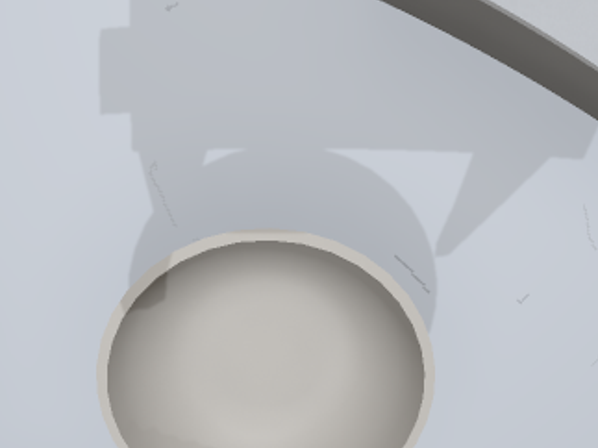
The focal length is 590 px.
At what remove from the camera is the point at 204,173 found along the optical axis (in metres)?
0.17

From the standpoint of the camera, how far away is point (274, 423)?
181mm

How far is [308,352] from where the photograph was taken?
0.17 metres

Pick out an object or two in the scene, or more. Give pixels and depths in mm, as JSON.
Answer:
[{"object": "bowl", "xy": [265, 376], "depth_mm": 177}]

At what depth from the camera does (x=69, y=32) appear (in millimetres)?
152

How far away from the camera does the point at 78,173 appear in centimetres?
16.2

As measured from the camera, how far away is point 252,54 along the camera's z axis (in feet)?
0.52

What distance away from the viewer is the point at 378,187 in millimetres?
169
